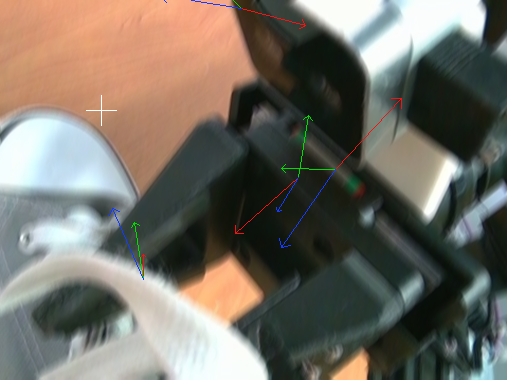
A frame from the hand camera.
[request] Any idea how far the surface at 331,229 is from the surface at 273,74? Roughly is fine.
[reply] I'd say 43 mm.
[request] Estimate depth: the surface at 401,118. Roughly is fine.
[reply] 87 mm from the camera.
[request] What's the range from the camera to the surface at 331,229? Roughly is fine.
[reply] It's 109 mm away.
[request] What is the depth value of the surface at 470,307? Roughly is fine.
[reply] Roughly 105 mm from the viewpoint.
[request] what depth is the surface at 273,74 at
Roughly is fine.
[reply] 108 mm from the camera.
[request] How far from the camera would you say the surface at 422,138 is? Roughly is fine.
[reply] Estimated at 101 mm.
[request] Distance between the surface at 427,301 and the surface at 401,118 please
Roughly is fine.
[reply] They're about 55 mm apart.
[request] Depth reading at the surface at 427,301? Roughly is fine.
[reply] Maybe 113 mm.
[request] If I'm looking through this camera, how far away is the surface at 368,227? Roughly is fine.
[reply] Estimated at 108 mm.
